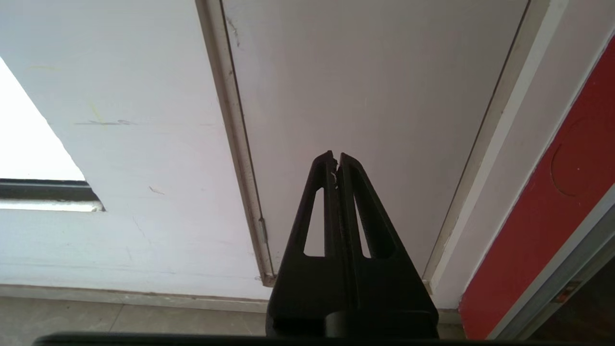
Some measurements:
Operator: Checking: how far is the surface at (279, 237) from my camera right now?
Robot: around 937 mm
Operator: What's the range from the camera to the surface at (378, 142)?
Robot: around 688 mm
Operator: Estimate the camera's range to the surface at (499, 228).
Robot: around 783 mm
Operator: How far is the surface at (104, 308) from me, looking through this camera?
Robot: around 1217 mm
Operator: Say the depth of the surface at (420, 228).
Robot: around 867 mm
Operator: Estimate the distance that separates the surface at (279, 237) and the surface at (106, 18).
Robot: around 659 mm
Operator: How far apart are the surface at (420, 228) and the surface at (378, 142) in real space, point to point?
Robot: around 324 mm
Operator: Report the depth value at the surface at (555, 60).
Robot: around 517 mm
